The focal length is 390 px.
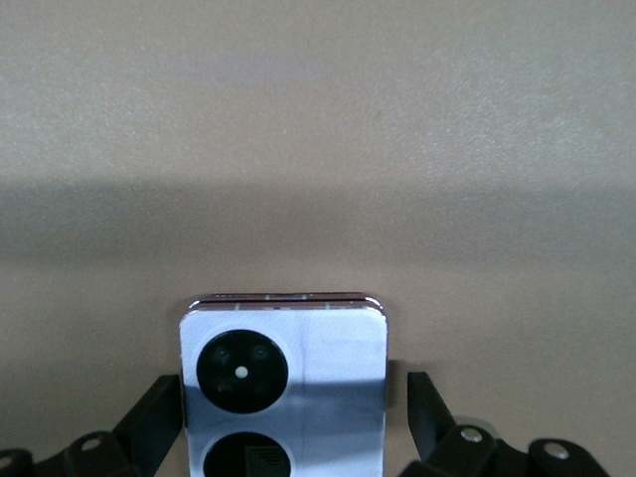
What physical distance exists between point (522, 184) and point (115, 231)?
152 mm

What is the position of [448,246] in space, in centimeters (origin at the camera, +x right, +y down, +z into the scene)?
(4.9, 0.3, 14.6)

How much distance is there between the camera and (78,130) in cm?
13.4

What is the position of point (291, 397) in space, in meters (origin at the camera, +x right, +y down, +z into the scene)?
(-0.010, 0.054, 0.132)

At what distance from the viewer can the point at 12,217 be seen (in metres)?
0.14

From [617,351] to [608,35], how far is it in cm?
12.2

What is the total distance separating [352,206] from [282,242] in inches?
1.15

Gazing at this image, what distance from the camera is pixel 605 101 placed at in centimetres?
13.9

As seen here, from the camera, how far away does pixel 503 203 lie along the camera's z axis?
14.4cm

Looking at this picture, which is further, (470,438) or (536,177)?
(536,177)

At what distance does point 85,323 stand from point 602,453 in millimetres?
219

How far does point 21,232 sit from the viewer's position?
0.14 m

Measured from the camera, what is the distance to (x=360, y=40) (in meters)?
0.13

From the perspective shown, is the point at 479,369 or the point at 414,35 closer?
the point at 414,35

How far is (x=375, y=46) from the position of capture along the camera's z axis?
0.437 ft

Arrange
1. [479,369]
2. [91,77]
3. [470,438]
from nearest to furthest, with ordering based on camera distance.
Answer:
[470,438], [91,77], [479,369]

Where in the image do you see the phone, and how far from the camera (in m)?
(282, 383), 0.130 m

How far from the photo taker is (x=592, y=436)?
162mm
